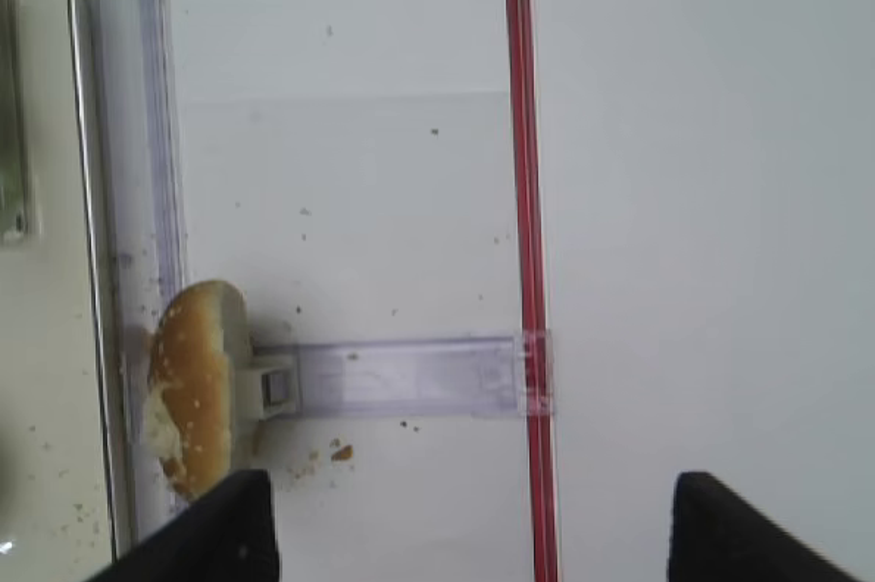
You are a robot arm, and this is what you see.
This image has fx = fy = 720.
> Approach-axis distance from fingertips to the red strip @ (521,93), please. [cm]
23.2 cm.
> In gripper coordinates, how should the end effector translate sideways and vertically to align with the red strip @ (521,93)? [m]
Right by 0.022 m and up by 0.054 m.
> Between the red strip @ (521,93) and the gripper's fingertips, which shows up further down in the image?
The gripper's fingertips.
